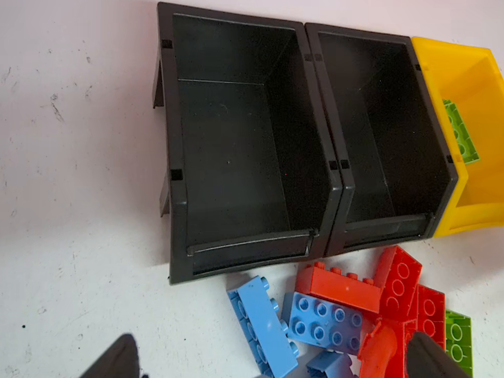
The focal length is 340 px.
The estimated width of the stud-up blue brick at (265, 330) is 1 in.
